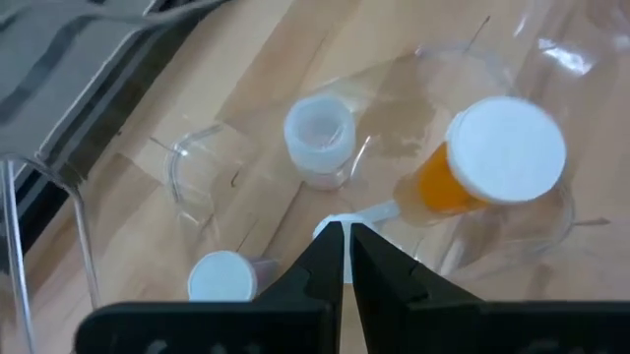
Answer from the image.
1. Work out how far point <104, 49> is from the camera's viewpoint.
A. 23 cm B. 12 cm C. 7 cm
A
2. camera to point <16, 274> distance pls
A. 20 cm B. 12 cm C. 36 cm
A
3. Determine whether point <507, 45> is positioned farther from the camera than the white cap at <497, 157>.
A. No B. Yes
B
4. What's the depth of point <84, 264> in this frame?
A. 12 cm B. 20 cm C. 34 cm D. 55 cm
B
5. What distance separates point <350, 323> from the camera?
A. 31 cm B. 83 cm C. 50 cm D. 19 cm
D
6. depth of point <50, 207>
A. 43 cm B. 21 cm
B
